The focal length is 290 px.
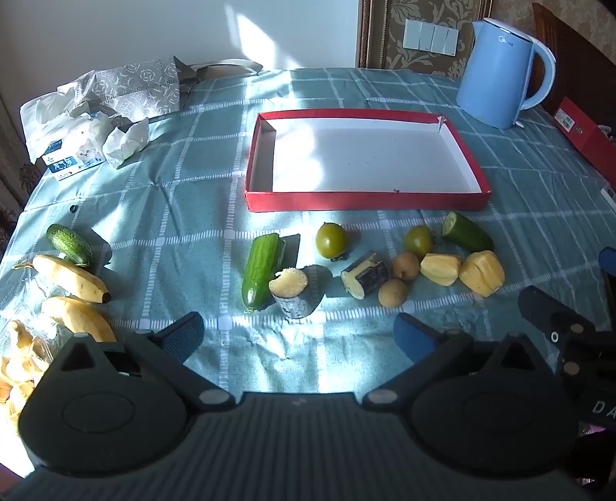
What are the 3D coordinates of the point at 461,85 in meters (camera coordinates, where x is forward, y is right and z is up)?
(0.497, 0.367, 0.357)

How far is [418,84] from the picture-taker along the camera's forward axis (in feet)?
1.859

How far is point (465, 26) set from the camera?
0.536 meters

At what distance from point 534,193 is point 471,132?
6.81 inches

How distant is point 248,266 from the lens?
0.268 meters

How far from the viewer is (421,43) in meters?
0.595

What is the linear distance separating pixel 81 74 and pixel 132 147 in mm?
595

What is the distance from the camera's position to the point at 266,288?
25.6 cm

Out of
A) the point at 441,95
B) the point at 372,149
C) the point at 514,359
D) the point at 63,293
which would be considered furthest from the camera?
the point at 441,95

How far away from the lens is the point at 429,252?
27.7cm

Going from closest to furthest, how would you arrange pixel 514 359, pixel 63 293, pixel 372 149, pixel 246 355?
1. pixel 514 359
2. pixel 246 355
3. pixel 63 293
4. pixel 372 149

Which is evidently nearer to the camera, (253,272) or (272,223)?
(253,272)

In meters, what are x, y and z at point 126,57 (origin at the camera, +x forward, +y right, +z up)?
(0.606, -0.512, 0.558)

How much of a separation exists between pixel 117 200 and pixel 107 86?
28.2cm

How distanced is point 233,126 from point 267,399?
474mm

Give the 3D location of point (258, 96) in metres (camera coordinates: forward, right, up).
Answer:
(0.518, -0.079, 0.297)

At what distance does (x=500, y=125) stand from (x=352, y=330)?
1.836ft

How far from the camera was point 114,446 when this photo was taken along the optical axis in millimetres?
37

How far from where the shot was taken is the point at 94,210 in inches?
14.04

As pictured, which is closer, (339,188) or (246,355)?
(246,355)

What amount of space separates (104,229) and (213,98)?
35.3 cm

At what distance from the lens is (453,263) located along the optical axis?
245 millimetres

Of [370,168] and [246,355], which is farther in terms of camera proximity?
[370,168]
